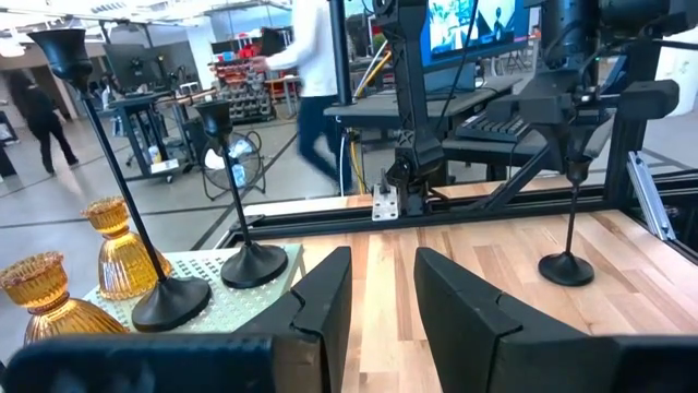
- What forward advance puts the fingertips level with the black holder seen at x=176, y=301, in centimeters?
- The black holder seen at x=176, y=301 is 16.2 centimeters ahead.
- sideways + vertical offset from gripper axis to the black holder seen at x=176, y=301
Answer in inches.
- Shift 6.5 inches left and 5.3 inches down.
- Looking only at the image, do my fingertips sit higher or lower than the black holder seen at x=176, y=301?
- In the image, the fingertips appear higher than the black holder seen at x=176, y=301.
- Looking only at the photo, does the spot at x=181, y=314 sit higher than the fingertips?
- No.
